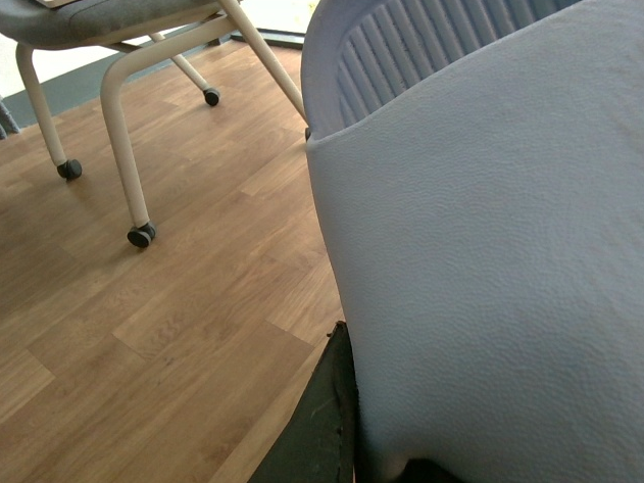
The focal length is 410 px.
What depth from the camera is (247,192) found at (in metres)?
1.005

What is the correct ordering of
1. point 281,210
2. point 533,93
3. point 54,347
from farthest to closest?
point 281,210 → point 54,347 → point 533,93

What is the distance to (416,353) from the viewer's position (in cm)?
6.2

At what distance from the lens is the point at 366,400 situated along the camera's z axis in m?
0.068

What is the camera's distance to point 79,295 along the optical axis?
0.796m

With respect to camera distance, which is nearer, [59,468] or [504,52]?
[504,52]

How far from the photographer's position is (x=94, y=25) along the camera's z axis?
2.158ft

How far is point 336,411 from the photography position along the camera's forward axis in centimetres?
6.4

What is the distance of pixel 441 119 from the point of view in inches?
2.61

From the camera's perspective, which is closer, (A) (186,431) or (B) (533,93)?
(B) (533,93)

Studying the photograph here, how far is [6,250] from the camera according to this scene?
3.019 ft

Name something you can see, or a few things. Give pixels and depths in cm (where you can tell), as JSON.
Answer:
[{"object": "chair", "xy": [117, 121]}, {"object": "white slide sandal", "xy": [488, 251], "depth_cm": 5.8}]

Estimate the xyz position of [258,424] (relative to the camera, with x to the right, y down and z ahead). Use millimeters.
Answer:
(-90, 260, 574)

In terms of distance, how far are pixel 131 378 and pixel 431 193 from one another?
2.322 feet

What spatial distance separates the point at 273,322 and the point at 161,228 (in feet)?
1.300

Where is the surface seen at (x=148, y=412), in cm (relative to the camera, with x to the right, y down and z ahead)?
(-26.1, 25.7, 60.6)

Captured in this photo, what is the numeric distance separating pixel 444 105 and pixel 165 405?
2.164ft
